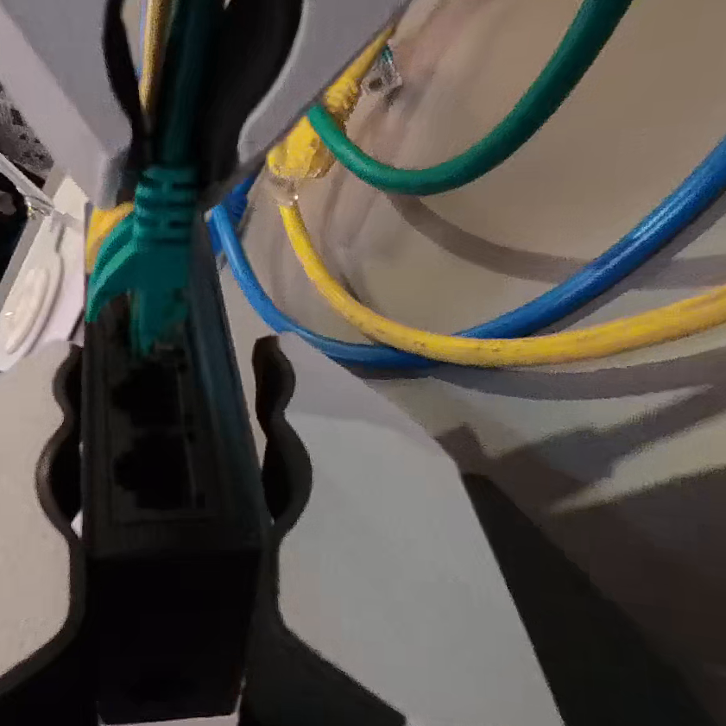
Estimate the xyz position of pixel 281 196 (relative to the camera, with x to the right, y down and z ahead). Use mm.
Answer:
(-28, -53, 231)

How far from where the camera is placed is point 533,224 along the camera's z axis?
178mm

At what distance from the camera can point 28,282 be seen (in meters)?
0.43

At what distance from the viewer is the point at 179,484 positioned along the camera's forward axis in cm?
9.1

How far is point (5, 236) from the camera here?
2116mm

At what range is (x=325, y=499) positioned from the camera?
0.09 meters

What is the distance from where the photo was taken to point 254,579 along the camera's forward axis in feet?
0.29

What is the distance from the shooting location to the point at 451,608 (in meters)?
0.08

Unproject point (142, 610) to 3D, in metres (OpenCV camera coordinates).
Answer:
(-0.029, 0.033, 0.086)

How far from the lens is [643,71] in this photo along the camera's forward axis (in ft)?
0.58

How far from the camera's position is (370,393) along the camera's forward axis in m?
0.11

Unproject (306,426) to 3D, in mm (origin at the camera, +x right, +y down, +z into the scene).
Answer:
(-9, 10, 102)
